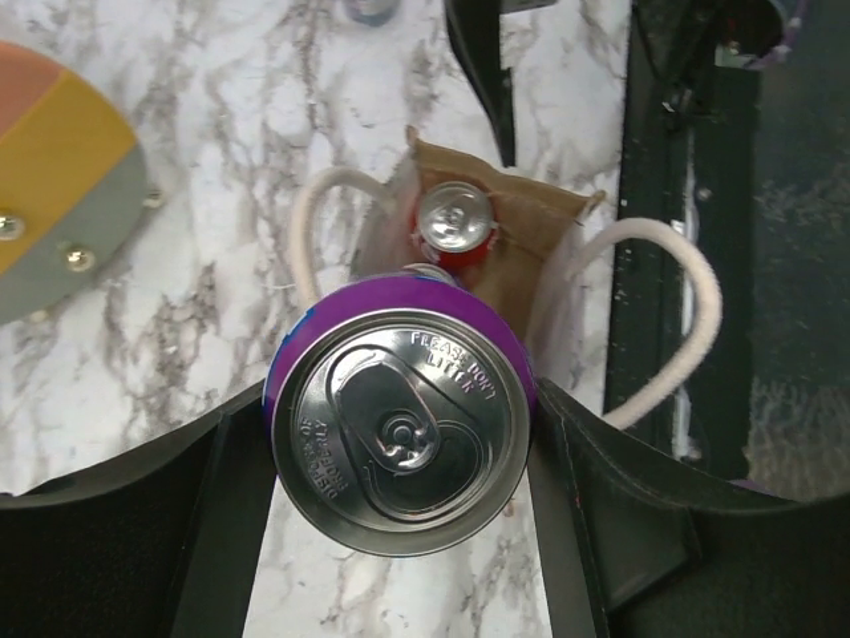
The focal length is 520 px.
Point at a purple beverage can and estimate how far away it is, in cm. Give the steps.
Position in the image: (400, 398)
Opposite edges: (372, 277), (433, 550)
Apparent span = √((433 − 372)² + (550 − 277)²) = 280 px
Actual span ≈ 6.1 cm
Depth = focal length × actual span / apparent span = 520 × 6.1 / 280 = 11.3 cm
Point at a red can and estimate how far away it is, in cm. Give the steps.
Position in the image: (456, 226)
Opposite edges: (434, 264), (476, 188)
Apparent span = √((476 − 434)² + (264 − 188)²) = 87 px
Actual span ≈ 6.1 cm
Depth = focal length × actual span / apparent span = 520 × 6.1 / 87 = 36.5 cm
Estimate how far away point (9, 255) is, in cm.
39.5
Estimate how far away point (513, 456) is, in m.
0.113
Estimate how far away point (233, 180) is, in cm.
51.1
